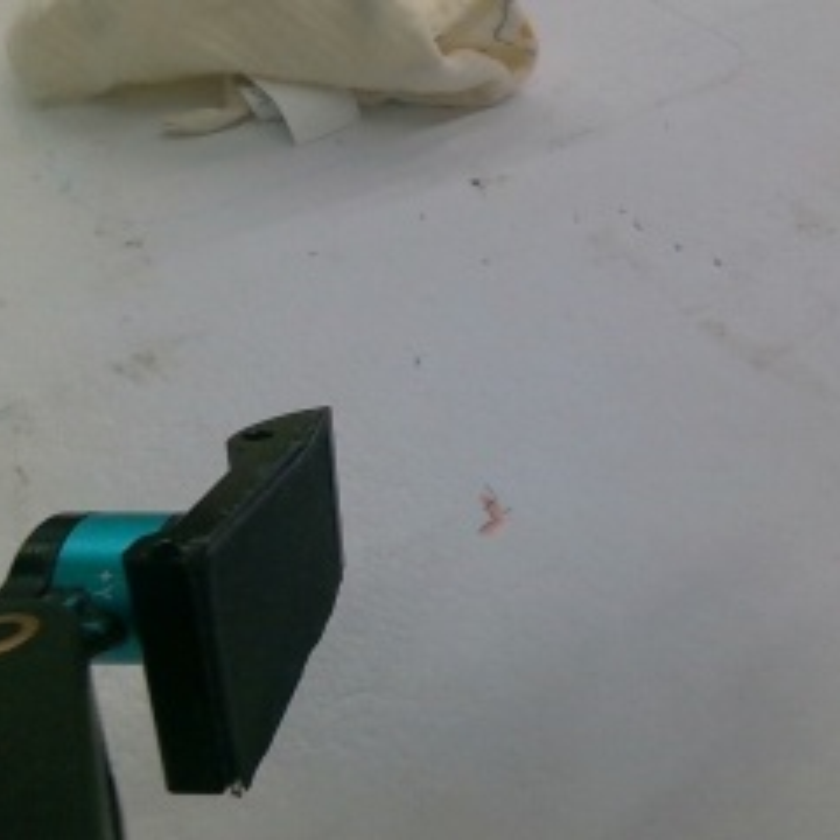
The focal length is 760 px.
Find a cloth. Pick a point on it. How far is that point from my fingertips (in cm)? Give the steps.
Where the fingertips would meet: at (593, 470), depth ≈ 11.4 cm
Cloth: at (278, 54), depth ≈ 26.8 cm
Ahead = object depth - fingertip depth = 26.8 - 11.4 = 15.4 cm
Right of the fingertips ≈ -9.9 cm
Down from the fingertips ≈ -13.7 cm
Straight-line distance = √(ahead² + right² + down²) = √(15.4² + (-9.9)² + (-13.7)²) = 22.9 cm
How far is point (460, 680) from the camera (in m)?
0.157
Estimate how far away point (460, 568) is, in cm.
17.3
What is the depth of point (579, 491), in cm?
18.8
